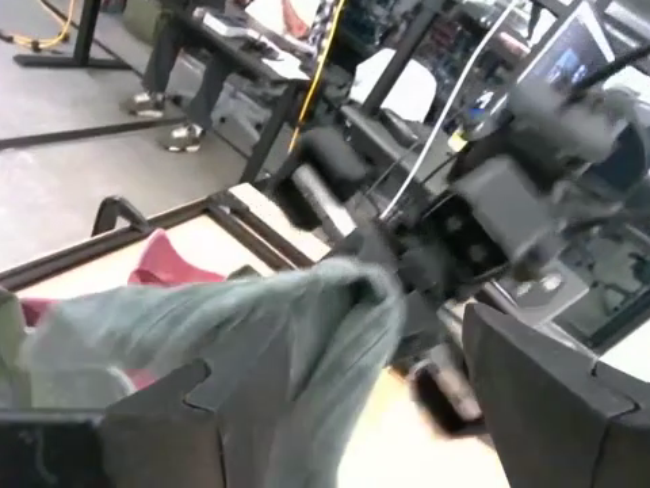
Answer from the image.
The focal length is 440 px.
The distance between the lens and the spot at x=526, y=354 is 8 centimetres.
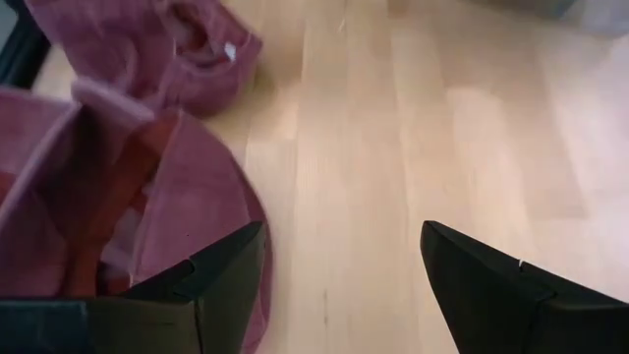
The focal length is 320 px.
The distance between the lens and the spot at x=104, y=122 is 26 centimetres.
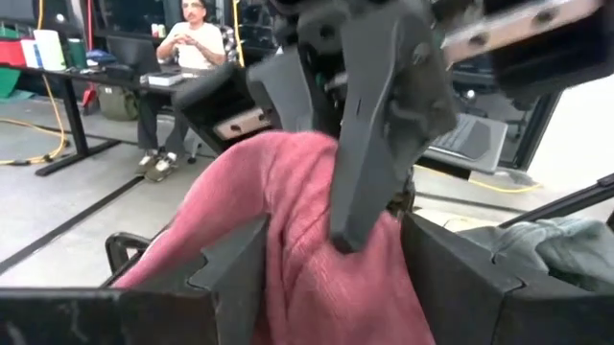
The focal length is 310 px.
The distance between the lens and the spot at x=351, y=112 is 11 centimetres.
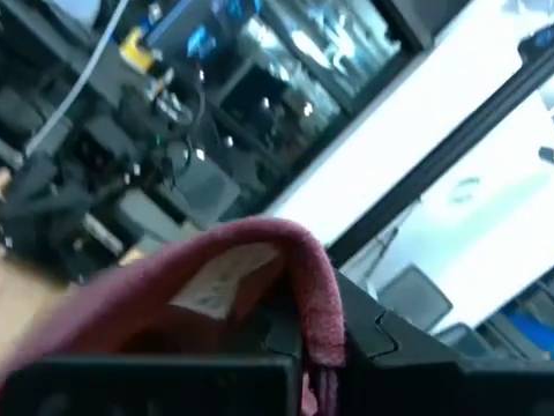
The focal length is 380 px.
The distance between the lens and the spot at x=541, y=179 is 289 centimetres.
